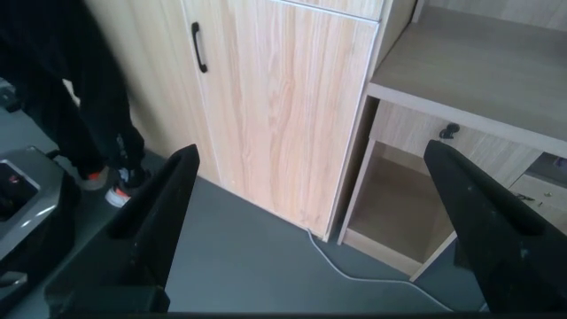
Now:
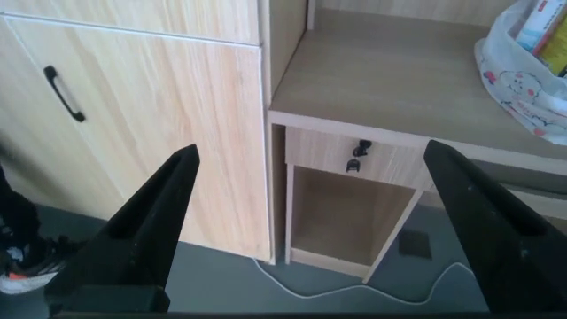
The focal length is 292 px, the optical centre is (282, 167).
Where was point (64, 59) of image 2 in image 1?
[209, 17]
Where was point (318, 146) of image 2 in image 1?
[405, 124]
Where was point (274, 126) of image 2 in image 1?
[368, 98]
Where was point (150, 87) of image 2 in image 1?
[271, 48]
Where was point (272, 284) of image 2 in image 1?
[321, 258]
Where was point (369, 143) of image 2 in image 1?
[457, 128]
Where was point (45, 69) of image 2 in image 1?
[192, 24]
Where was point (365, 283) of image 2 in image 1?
[412, 281]
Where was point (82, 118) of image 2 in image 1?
[205, 70]
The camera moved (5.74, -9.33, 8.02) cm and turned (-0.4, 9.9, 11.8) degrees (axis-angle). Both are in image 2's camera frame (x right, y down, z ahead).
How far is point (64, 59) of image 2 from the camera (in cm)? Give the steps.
Same point in image 1: (209, 17)
Lens distortion: small
Corrected for the turn = (209, 17) rotated by (0.4, -9.9, -11.8) degrees = (120, 29)
Disparity in x = 120 - 64 = 56 px
Pixels from centre = 120 - 282 = -162 px
Depth = (focal length × move right - pixels from centre × move ahead) / disparity = (292 × 5.74 - (-162) × 8.02) / 56 = (1676.08 - (-1299.24)) / 56 = 2975.32 / 56 = 53.1 cm
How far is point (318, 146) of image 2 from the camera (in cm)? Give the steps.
Same point in image 1: (405, 124)
Lens distortion: small
Corrected for the turn = (405, 124) rotated by (0.4, -9.9, -11.8) degrees = (339, 106)
Disparity in y = 106 - 146 = -40 px
Pixels from centre = 106 - 167 = -61 px
Depth = (focal length × move down - pixels from centre × move ahead) / disparity = (292 × (-9.33) - (-61) × 8.02) / (-40) = (-2724.36 - (-489.22)) / (-40) = -2235.14 / (-40) = 55.9 cm
